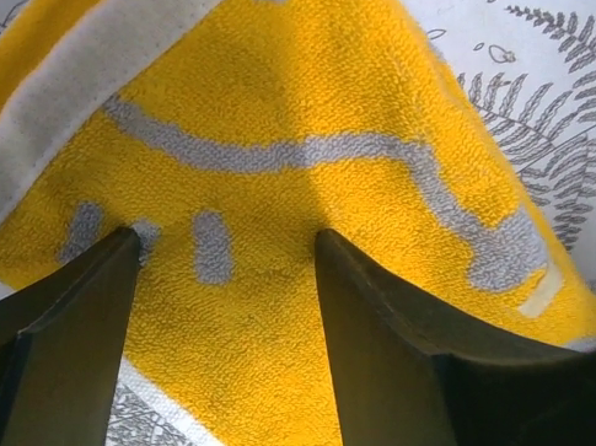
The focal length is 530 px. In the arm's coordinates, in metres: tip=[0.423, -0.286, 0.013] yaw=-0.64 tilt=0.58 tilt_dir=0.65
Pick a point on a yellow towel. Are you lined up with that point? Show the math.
Yellow towel: pixel (211, 101)
Going straight down, the gripper lands at: (224, 234)
Gap right in the image ~ -0.003 m
Gap up in the image ~ 0.039 m
Image right, in the arm's axes = (cos(yaw), sin(yaw)) = (cos(-0.64), sin(-0.64)) = (0.802, -0.597)
Image up, in the arm's axes = (-sin(yaw), cos(yaw)) = (0.597, 0.802)
Move = gap right * image right + gap up * image up = -0.003 * (0.802, -0.597) + 0.039 * (0.597, 0.802) = (0.021, 0.033) m
Goal = tip + move = (0.423, -0.286) + (0.021, 0.033) = (0.444, -0.253) m
Distance to move = sqrt(0.021**2 + 0.033**2) = 0.039 m
Lined up (within 0.02 m)? 0.039 >= 0.02, so no
